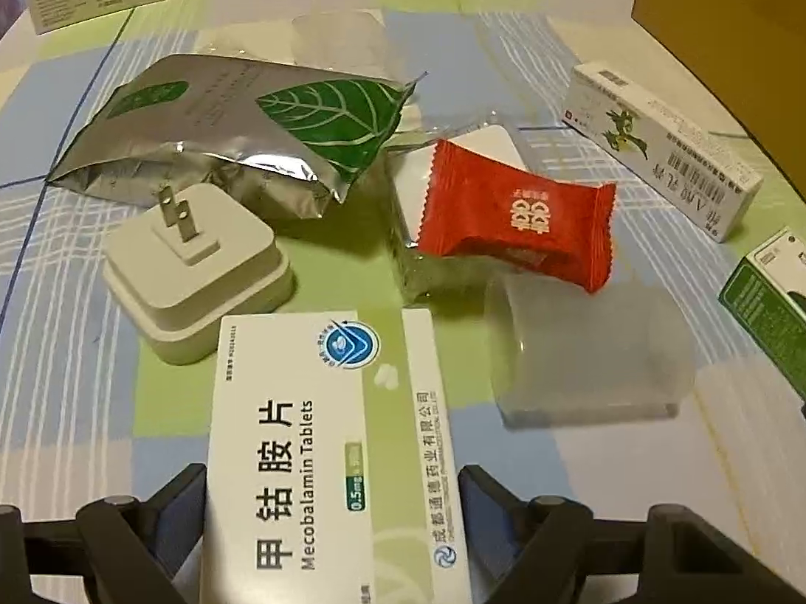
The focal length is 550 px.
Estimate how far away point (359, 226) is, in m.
0.241
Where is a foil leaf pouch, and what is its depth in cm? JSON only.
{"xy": [288, 138], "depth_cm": 20.8}
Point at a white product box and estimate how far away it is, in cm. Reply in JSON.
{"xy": [694, 171], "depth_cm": 23.2}
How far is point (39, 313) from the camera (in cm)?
21.9
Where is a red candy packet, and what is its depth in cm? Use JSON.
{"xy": [542, 224], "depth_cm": 17.5}
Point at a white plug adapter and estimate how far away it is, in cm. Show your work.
Location: (198, 257)
Edge pixels: (129, 315), (260, 219)
Size in pixels = √((260 − 129)² + (315 − 219)²) = 162 px
Physical size ≈ 6.2 cm
Depth = focal length × physical size ÷ size in pixels = 550 × 6.2 ÷ 162 = 21.0 cm
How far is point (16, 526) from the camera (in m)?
0.079
